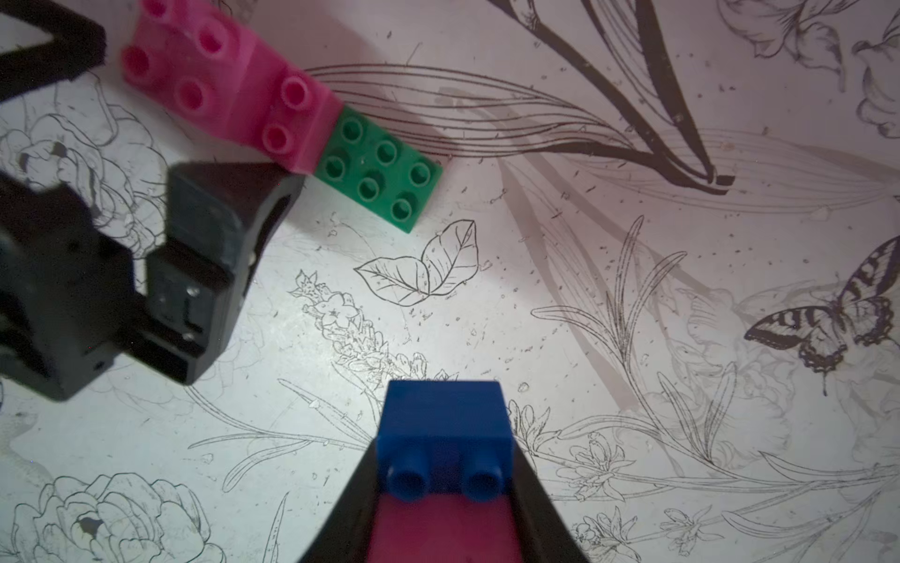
The image puts the blue square plastic brick at 445,432 at a depth of 7.3 centimetres.
Comparing the green brick at 370,165 and the pink brick at 195,59, the more distant object is the green brick.
The longest side of the green brick at 370,165 is approximately 4.8 centimetres.
